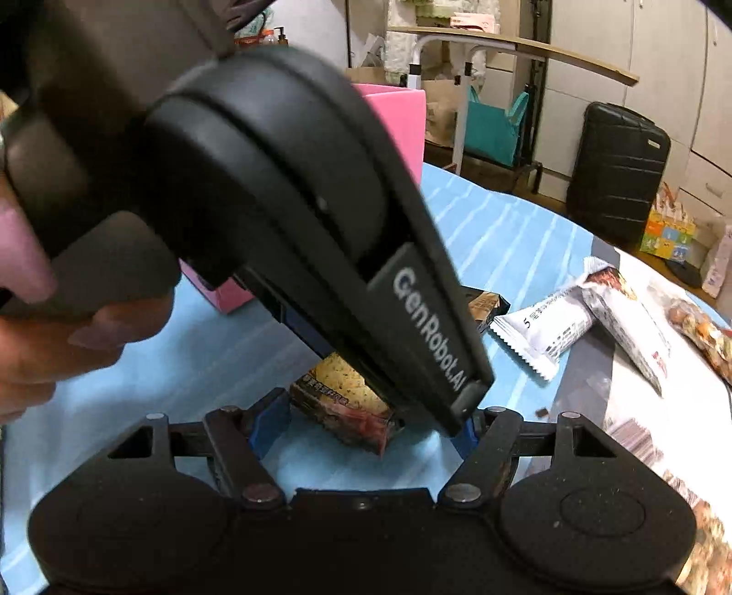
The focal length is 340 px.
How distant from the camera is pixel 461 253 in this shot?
25.5 cm

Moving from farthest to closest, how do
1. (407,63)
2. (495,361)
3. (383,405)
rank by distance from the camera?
1. (407,63)
2. (495,361)
3. (383,405)

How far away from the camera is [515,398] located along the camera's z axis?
0.538ft

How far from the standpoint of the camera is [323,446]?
0.482ft

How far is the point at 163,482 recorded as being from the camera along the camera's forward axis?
5.4 cm

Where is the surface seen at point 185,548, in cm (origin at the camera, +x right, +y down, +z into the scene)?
(-2.8, 3.6, 3.9)

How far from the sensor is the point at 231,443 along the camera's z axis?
75 mm

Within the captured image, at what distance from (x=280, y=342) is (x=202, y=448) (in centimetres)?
11.2

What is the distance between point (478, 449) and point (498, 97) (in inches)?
66.93

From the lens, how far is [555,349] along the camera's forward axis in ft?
0.547

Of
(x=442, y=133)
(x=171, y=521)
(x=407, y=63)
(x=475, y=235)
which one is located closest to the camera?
(x=171, y=521)

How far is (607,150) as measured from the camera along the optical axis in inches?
34.83

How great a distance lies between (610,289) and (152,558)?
225 millimetres

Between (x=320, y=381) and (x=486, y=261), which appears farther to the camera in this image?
(x=486, y=261)

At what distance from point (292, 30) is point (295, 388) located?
1.665 metres

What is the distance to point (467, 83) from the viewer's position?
86.9cm

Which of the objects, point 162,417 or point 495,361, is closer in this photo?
point 162,417

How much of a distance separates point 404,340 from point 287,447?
116mm

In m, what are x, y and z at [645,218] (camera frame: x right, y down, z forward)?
(1.097, -0.386, 0.926)

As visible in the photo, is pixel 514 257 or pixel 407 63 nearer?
pixel 514 257

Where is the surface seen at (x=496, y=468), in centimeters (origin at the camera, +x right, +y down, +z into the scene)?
(2.9, 3.3, 6.5)

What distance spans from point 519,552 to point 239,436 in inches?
2.67

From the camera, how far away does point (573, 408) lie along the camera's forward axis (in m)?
0.155
